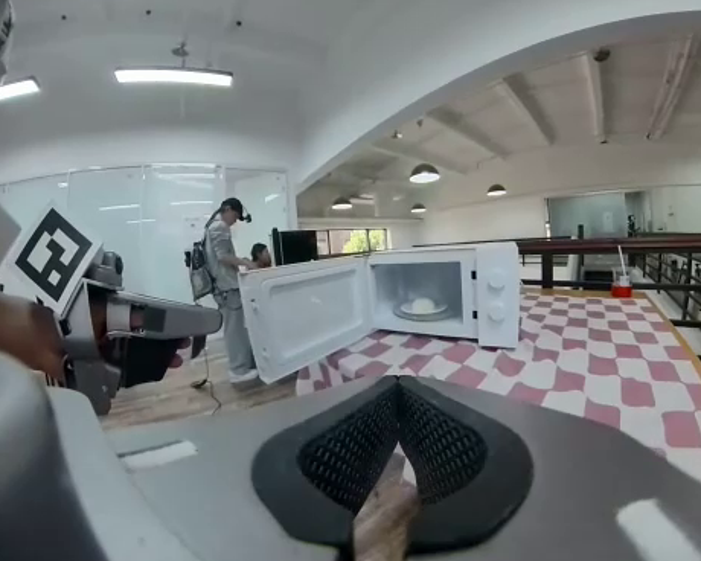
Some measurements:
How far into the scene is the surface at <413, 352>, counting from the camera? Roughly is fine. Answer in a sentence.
Measured from the camera, the surface at <413, 352> is 56 cm away.
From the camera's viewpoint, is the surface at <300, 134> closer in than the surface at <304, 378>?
No
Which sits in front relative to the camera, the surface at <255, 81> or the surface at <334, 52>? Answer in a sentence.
Between the surface at <255, 81> and the surface at <334, 52>, the lens is nearest to the surface at <334, 52>.
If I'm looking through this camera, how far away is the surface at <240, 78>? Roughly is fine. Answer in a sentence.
The estimated depth of the surface at <240, 78> from the camera is 253 cm.
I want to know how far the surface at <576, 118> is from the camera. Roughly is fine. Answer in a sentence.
In camera coordinates, the surface at <576, 118> has a depth of 248 cm.
